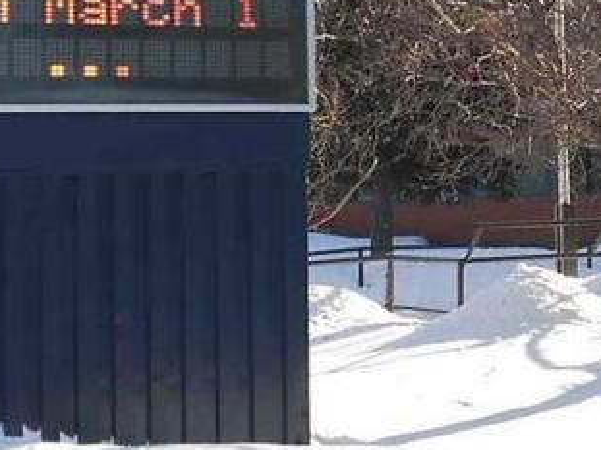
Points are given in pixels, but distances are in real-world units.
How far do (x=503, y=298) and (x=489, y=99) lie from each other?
3053mm

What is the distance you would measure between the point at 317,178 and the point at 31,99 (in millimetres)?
8191

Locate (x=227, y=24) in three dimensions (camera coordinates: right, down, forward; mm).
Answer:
(-420, -1162, 8011)

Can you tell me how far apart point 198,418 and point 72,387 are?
2.38ft

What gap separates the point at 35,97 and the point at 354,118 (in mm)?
7885

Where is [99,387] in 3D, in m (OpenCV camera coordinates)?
(-1.11, 0.91, 8.05)

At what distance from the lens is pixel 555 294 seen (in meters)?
14.0

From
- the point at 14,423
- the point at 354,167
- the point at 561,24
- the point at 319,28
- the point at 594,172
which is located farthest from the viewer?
the point at 594,172

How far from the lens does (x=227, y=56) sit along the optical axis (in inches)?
316

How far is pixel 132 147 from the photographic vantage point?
806 centimetres

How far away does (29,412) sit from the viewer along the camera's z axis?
798 cm

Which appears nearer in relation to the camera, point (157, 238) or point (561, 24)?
point (157, 238)

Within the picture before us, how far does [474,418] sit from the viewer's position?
889 cm

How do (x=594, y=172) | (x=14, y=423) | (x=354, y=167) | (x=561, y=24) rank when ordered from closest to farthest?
(x=14, y=423)
(x=561, y=24)
(x=354, y=167)
(x=594, y=172)

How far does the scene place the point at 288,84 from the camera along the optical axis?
8.14m

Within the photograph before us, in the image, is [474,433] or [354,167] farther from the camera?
[354,167]

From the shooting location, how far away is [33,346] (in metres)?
7.98

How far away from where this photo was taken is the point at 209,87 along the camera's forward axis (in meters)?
8.03

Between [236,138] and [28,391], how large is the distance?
1.82 m

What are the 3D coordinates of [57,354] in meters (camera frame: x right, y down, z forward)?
(-1.34, 0.71, 8.01)

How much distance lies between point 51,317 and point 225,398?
3.58 ft

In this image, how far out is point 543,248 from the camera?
2734 cm

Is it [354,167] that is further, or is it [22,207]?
[354,167]
